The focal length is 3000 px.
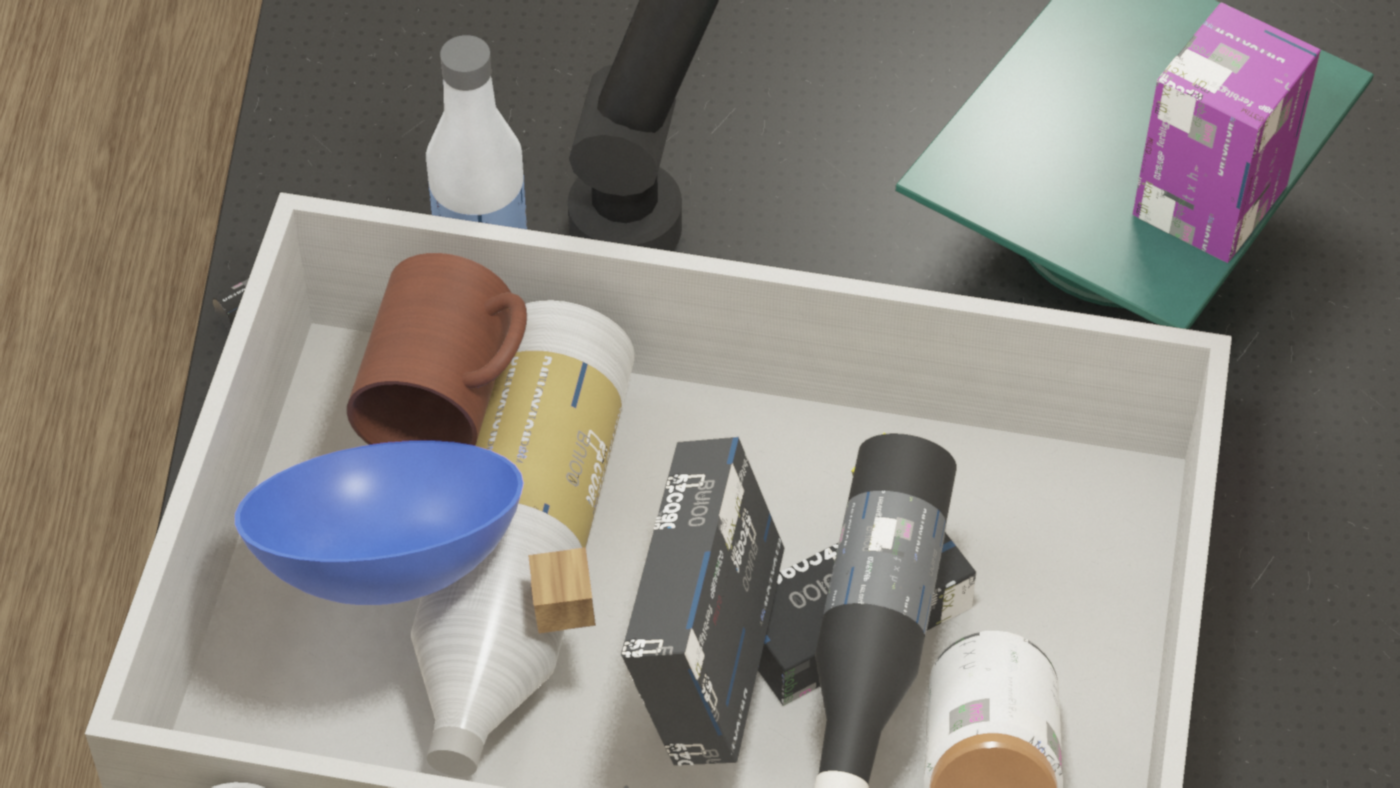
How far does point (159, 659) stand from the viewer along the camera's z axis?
1.746m

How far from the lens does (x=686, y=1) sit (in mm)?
1813

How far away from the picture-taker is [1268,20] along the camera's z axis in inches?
84.78

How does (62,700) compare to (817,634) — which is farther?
(62,700)

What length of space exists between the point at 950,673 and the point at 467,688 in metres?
0.280

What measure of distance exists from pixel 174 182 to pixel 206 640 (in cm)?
126.9

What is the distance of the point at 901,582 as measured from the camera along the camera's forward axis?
1.716m

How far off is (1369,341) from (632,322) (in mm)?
489

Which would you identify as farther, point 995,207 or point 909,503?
point 995,207

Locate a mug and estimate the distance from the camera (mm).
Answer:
(436, 349), 1802 mm

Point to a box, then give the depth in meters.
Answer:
[1224,131], 1.809 meters

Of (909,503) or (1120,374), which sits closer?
(909,503)

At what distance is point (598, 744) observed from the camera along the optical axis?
5.885 ft

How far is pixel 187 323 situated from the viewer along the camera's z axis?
115.08 inches

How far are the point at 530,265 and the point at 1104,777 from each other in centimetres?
47.6

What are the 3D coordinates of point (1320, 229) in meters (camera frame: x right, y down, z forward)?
(0.421, -0.112, 2.038)

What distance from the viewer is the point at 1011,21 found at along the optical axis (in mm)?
2152

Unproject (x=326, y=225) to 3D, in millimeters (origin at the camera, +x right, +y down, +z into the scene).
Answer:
(-236, -106, 1896)

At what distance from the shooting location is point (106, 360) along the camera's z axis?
9.501ft
